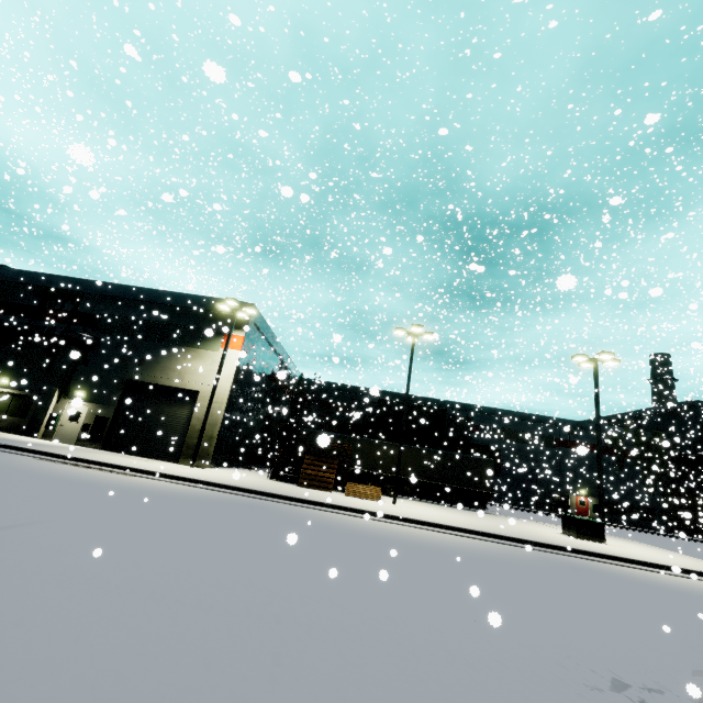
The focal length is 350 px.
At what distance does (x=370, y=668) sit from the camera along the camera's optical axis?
12.2 ft

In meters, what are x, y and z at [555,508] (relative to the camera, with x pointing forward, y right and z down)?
(38.72, 22.44, 17.24)

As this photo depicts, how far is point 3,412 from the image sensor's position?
22594 millimetres

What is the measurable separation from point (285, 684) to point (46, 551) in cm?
450

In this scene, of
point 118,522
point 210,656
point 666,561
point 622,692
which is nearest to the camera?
point 210,656

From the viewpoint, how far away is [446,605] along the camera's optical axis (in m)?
5.95

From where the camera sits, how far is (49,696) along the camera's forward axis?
264 centimetres

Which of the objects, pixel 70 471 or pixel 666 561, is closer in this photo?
pixel 70 471

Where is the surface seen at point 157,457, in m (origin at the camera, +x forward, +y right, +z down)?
(21.69, -11.96, 6.54)

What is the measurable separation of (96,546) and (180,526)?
2.29 metres

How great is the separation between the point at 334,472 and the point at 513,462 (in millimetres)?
30261

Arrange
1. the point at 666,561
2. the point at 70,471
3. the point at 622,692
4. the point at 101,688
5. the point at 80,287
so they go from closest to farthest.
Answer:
the point at 101,688, the point at 622,692, the point at 70,471, the point at 666,561, the point at 80,287

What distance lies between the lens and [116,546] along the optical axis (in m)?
6.07

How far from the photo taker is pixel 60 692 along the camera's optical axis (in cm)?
270

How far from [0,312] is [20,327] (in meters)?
3.02

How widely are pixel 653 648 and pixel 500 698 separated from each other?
4.11 m

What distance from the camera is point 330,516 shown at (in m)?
12.9

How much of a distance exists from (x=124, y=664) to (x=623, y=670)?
606 centimetres

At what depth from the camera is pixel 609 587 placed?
9438mm

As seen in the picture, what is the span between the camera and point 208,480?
14859 millimetres

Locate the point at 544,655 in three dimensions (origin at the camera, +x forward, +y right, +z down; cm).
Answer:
(473, 260, 409)

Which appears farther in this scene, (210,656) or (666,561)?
(666,561)

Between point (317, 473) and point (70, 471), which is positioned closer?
point (70, 471)
